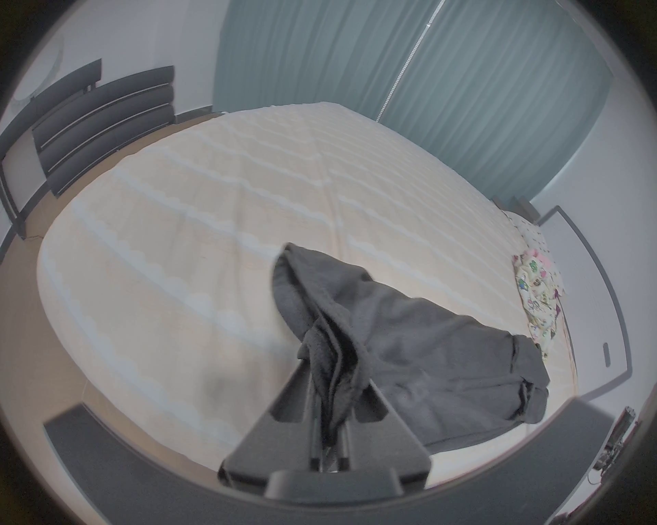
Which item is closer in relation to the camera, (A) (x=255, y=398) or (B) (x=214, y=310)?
(A) (x=255, y=398)

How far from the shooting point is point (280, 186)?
0.23 meters

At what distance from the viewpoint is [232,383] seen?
9.9 centimetres

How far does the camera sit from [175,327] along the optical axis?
0.10 metres

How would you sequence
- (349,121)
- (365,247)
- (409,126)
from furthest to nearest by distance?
1. (409,126)
2. (349,121)
3. (365,247)

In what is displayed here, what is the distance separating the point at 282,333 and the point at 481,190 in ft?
6.63

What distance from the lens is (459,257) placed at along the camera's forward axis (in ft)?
0.99

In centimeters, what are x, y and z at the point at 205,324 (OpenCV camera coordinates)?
(-9.2, 4.7, 11.4)

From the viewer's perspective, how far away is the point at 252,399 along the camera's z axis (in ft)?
0.32

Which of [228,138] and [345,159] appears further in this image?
[345,159]

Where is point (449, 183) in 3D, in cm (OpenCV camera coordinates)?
(53.1, -34.5, 64.1)

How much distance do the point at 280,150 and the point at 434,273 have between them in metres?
0.34

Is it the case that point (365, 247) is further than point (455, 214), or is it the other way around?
point (455, 214)

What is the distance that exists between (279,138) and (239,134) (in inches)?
3.29

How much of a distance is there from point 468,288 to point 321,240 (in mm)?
267

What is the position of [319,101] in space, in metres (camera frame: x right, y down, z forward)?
(-0.069, -1.343, 1.157)

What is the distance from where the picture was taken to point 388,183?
35.8 cm

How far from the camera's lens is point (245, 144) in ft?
0.89

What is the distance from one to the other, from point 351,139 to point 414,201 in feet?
0.96

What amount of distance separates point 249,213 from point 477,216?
77.1cm

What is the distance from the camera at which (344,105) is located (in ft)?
3.73

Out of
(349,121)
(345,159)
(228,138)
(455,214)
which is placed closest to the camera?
(228,138)

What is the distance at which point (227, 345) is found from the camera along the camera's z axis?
112 millimetres
